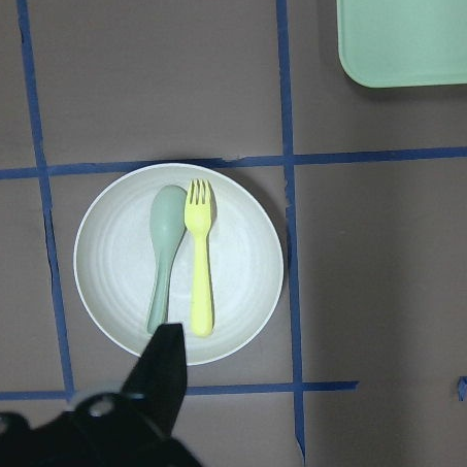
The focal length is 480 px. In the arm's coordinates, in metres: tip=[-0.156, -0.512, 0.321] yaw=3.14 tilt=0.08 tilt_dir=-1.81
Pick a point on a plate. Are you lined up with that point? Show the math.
Plate: at (112, 258)
Spot straight below the gripper: (307, 216)
Offset right in the image ≈ -0.192 m
Offset up in the image ≈ -0.037 m
Image right, in the arm's axes = (cos(yaw), sin(yaw)) = (cos(3.14), sin(3.14)) = (-1.000, 0.002)
Image up, in the arm's axes = (-sin(yaw), cos(yaw)) = (-0.002, -1.000)
Move = offset right * image right + offset up * image up = -0.192 * (-1.000, 0.002) + (-0.037) * (-0.002, -1.000) = (0.192, 0.037) m
New position = tip + move = (-0.156, -0.512) + (0.192, 0.037) = (0.036, -0.475) m
Distance to move = sqrt(0.192^2 + 0.037^2) = 0.196 m
Lined up (within 0.02 m)? 0.196 >= 0.02, so no
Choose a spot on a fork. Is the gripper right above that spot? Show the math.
Fork: at (199, 194)
Spot straight below the gripper: (307, 216)
Offset right in the image ≈ -0.102 m
Offset up in the image ≈ 0.025 m
Image right, in the arm's axes = (cos(yaw), sin(yaw)) = (cos(3.14), sin(3.14)) = (-1.000, 0.002)
Image up, in the arm's axes = (-sin(yaw), cos(yaw)) = (-0.002, -1.000)
Move = offset right * image right + offset up * image up = -0.102 * (-1.000, 0.002) + 0.025 * (-0.002, -1.000) = (0.102, -0.025) m
New position = tip + move = (-0.156, -0.512) + (0.102, -0.025) = (-0.054, -0.537) m
Distance to move = sqrt(0.102^2 + (-0.025)^2) = 0.105 m
Lined up (within 0.02 m)? 0.105 >= 0.02, so no
